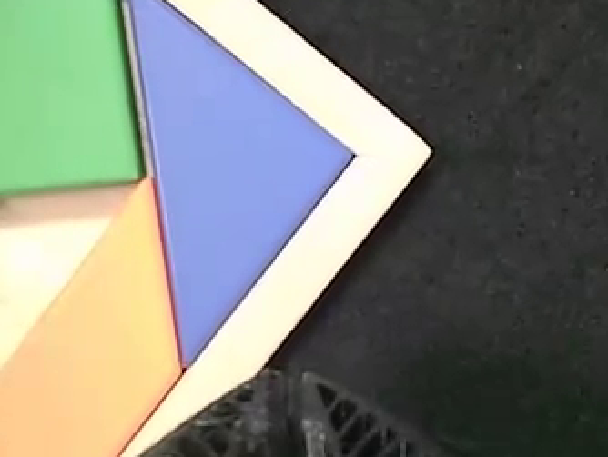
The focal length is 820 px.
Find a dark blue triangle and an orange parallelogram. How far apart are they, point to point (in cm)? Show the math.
Dark blue triangle: pixel (221, 172), depth ≈ 14.7 cm
Orange parallelogram: pixel (82, 385), depth ≈ 15.0 cm
Gap in the image plane ≈ 4.6 cm
Depth gap = 15.0 − 14.7 = 0.3 cm
Distance = √(gap in the image plane² + depth gap²) = √(4.6² + 0.3²) = 4.6 cm
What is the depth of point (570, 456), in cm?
16.1
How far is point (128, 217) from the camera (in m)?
0.147
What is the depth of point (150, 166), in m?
0.147
